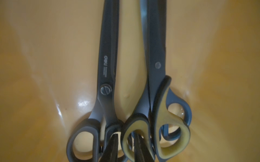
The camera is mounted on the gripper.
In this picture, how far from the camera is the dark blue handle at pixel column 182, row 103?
0.096 m
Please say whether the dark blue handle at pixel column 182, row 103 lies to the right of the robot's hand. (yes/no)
yes
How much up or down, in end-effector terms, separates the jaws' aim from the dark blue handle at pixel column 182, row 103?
up by 0.027 m
